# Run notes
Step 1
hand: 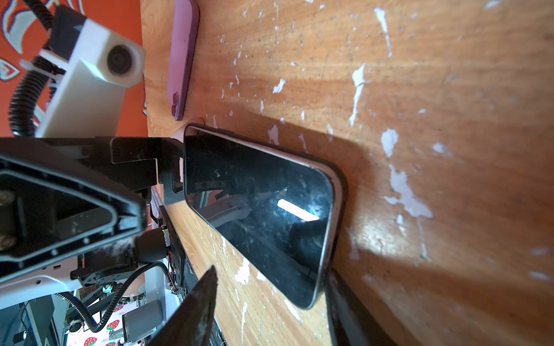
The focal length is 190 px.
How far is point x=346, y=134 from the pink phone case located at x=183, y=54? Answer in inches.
About 9.4 in.
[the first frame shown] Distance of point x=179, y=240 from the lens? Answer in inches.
About 15.1 in.
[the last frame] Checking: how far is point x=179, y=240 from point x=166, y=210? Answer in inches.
About 4.8 in.
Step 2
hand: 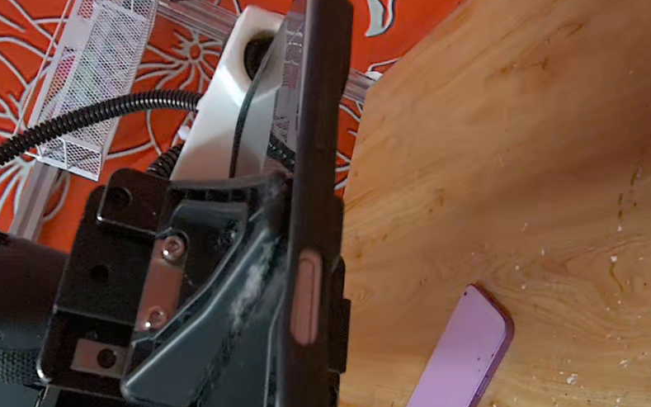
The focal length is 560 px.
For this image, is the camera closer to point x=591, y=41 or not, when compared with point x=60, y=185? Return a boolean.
True
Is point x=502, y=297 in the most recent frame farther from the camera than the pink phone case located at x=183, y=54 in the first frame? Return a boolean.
True
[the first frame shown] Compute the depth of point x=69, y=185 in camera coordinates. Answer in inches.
About 3.7 in.
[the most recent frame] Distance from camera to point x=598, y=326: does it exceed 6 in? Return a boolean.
True
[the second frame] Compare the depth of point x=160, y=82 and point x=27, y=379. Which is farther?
Point x=160, y=82.
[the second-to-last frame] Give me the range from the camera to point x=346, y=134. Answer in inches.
About 3.5 in.
